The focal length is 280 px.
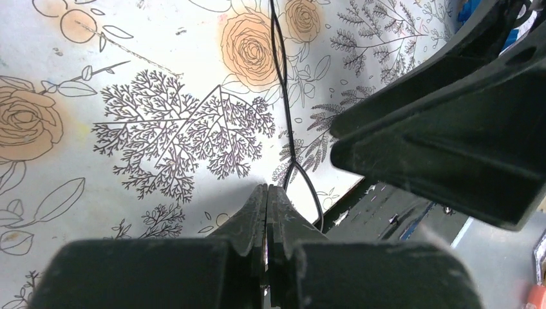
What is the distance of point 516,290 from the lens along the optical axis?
1.283 feet

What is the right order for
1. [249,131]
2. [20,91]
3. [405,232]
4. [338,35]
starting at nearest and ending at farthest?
[20,91], [249,131], [338,35], [405,232]

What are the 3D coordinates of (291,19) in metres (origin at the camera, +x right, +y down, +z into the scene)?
(0.010, -0.080, 0.160)

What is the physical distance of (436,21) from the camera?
0.250m

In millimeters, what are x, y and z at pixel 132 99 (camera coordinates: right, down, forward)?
(-60, -25, 116)

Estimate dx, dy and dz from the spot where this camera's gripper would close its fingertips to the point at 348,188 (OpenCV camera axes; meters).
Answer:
(0.053, 0.003, 0.043)

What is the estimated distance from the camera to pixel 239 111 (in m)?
0.144

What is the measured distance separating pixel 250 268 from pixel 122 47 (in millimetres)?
110

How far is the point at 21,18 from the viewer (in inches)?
3.78

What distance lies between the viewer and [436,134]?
0.118 meters

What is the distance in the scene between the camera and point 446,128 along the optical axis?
116 mm

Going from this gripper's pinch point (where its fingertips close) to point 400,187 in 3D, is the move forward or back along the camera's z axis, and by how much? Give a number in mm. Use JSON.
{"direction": "back", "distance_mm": 22}

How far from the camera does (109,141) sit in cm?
11.2

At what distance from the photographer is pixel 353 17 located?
7.44 inches

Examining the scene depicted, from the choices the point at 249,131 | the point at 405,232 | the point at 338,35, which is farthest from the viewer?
the point at 405,232

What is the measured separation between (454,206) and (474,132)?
3.3 cm

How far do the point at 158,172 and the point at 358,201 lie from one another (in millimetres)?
137

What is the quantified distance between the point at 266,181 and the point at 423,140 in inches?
3.16

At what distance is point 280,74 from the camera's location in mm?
157

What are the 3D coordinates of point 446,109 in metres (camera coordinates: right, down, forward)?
(0.070, -0.020, 0.112)

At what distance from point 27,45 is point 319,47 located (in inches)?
5.55

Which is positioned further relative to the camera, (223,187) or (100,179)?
(223,187)

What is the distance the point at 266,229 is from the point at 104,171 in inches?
2.86

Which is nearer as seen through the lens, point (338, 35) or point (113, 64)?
point (113, 64)

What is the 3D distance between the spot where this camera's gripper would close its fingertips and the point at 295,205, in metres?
0.025

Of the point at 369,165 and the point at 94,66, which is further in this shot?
the point at 369,165

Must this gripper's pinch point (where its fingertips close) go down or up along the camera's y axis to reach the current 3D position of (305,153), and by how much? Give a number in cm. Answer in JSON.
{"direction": "up", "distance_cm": 2.1}
